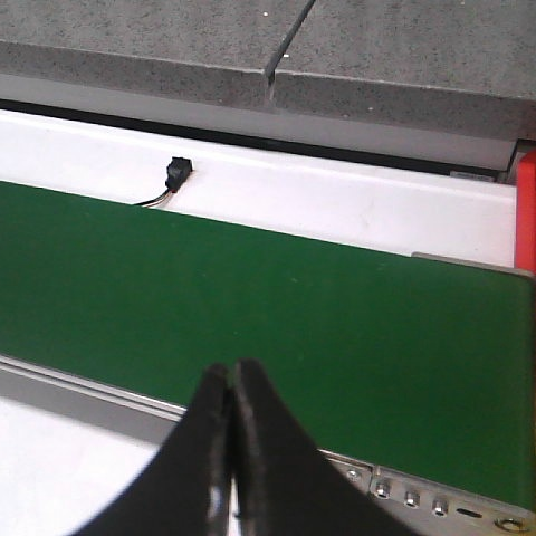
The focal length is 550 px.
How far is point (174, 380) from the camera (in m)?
0.329
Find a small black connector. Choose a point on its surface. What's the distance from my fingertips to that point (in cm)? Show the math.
Where the fingertips would meet: pixel (242, 406), depth: about 11.7 cm
Small black connector: pixel (181, 166), depth: about 55.4 cm
Forward = object depth - fingertip depth = 55.4 - 11.7 = 43.7 cm
Right of the fingertips: about -5.0 cm
Down from the fingertips: about -12.1 cm
Straight-line distance = sqrt(forward^2 + right^2 + down^2) = sqrt(43.7^2 + (-5.0)^2 + (-12.1)^2) = 45.6 cm
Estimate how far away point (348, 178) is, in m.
0.539
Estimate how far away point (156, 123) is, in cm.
61.7
